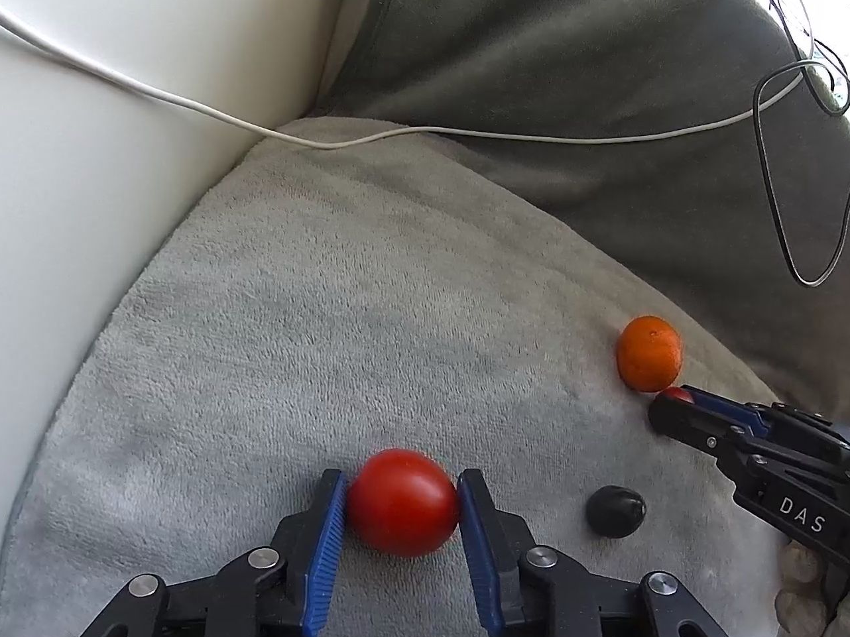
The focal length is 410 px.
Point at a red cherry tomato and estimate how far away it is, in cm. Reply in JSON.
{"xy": [401, 498], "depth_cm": 10.3}
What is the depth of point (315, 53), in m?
0.170
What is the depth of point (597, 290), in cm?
19.5
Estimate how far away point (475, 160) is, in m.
0.218
